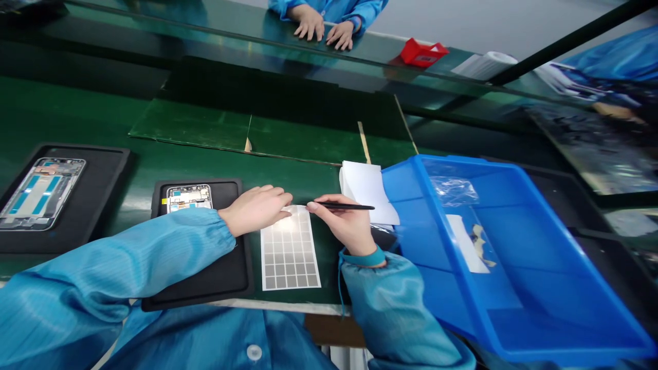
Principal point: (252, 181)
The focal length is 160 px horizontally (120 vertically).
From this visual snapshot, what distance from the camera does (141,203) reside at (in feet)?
0.99

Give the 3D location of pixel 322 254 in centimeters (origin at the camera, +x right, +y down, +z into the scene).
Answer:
(12.9, 17.9, 30.0)

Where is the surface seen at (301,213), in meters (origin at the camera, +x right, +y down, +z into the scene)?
(0.097, 0.084, 0.324)

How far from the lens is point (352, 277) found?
0.831ft

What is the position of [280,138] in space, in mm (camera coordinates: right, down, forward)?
(68, -137, 390)

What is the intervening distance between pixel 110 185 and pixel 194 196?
142 mm

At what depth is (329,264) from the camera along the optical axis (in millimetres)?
295

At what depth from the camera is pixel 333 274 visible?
28.9 centimetres

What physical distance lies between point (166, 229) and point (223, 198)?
124mm

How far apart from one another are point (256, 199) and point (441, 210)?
0.988 ft

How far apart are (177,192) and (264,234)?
19.2 cm

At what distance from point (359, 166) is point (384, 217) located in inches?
6.10

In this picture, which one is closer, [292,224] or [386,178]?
[292,224]

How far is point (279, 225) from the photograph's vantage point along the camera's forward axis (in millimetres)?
314

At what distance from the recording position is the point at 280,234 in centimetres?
30.6

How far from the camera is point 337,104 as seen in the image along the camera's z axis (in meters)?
0.47

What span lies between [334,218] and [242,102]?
1.395 ft

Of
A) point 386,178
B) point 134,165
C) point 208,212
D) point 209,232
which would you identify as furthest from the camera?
point 386,178

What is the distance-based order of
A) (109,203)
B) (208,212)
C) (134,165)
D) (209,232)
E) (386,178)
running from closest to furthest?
(209,232)
(208,212)
(109,203)
(134,165)
(386,178)

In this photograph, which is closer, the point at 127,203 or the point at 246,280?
the point at 246,280

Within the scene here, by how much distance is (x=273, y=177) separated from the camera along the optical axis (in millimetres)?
357

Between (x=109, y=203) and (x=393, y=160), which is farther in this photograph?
(x=393, y=160)

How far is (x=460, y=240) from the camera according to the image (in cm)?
34.0
